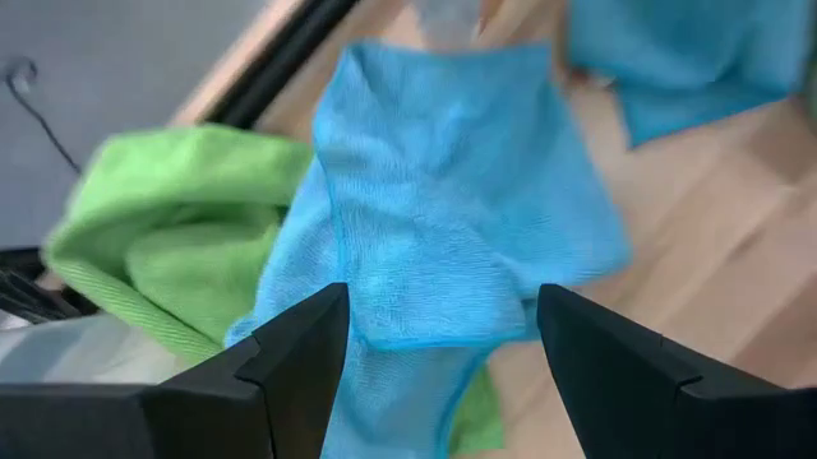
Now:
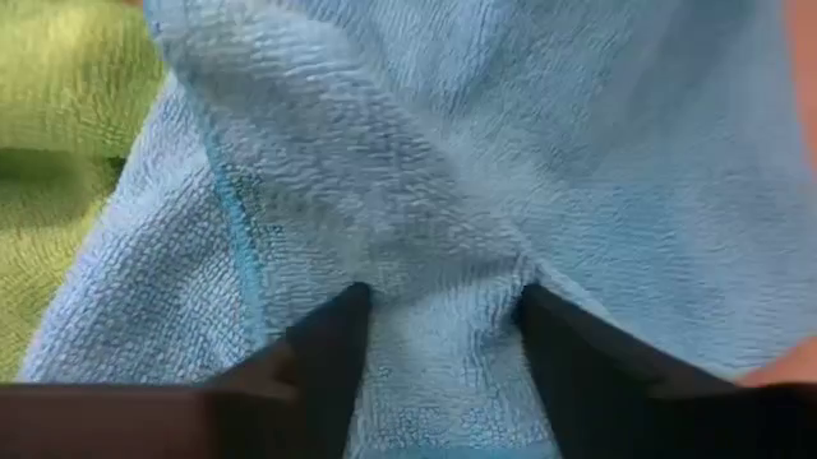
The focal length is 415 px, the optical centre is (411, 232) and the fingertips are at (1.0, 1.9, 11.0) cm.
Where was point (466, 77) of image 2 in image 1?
[443, 160]
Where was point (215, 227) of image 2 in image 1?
[331, 228]
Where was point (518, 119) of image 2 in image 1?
[468, 178]
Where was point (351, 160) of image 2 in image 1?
[394, 191]
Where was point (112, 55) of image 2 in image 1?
[286, 162]
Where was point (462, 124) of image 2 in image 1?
[444, 181]
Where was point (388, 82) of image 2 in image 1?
[409, 162]
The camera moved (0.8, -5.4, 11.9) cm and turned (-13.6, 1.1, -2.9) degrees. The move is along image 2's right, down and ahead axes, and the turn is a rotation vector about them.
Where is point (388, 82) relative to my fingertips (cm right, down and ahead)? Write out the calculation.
Match in image 1: (409, 162)
Lens distortion: small, but the point shifts too little to triangulate reliably
Estimated depth ≈ 10.5 cm
Right of the camera = (x - centre x) * depth / focal length = (388 - 411) * 10.5 / 415 = -0.6 cm
Down from the camera = (y - centre y) * depth / focal length = (82 - 232) * 10.5 / 415 = -3.8 cm
From the fingertips = (right, down, depth) - fingertips = (-0.6, -3.8, 10.5) - (1.0, 1.9, 11.0) = (-1.6, -5.7, -0.5) cm
Between the fingers? no
